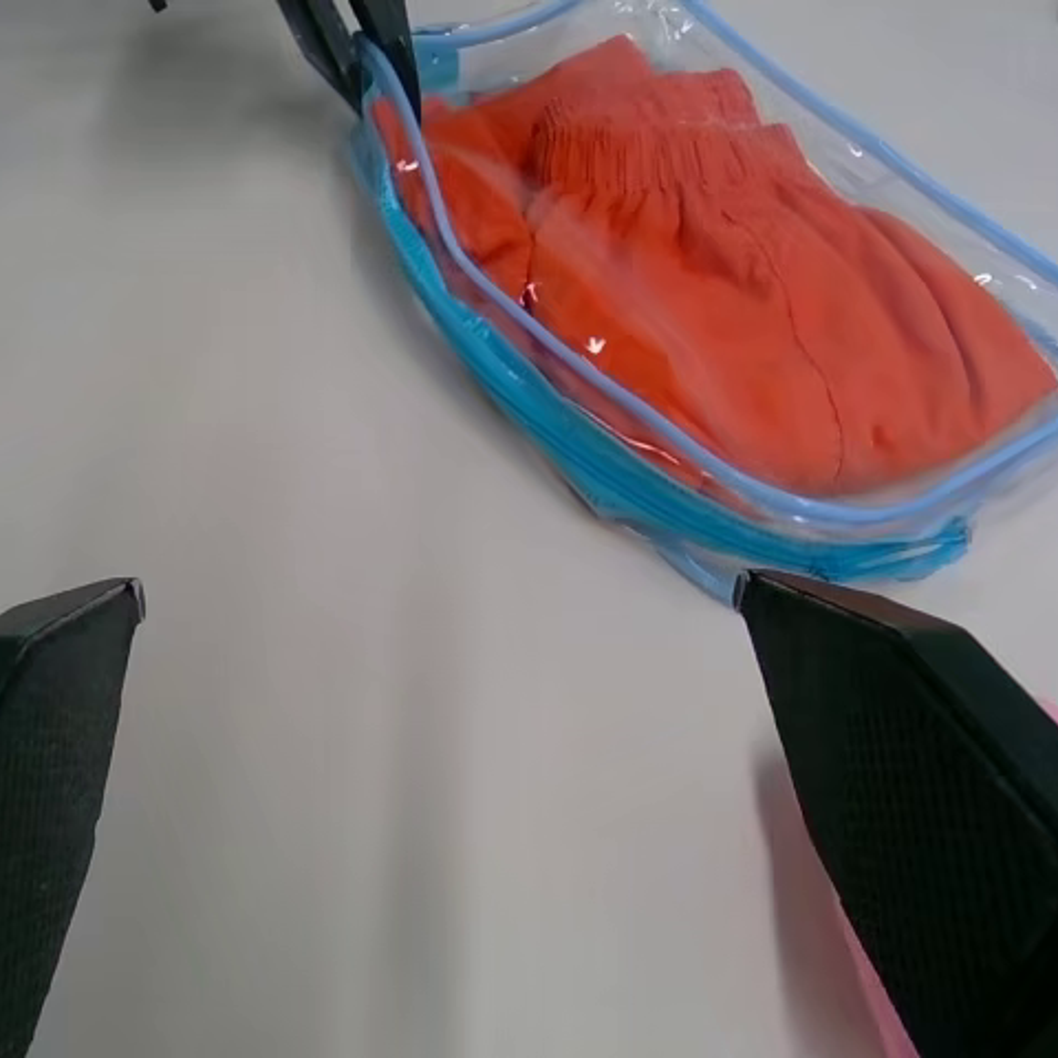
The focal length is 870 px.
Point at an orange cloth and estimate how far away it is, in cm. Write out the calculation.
Position in the image: (664, 230)
Edge pixels: (512, 89), (945, 464)
Span in the image = √((945 − 512)² + (464 − 89)²) = 573 px
Physical span ≈ 19.5 cm
Depth = focal length × physical span ÷ span in the image = 870 × 19.5 ÷ 573 = 29.6 cm
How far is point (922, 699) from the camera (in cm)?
6.8
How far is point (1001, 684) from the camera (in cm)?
6.7
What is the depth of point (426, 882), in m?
0.194
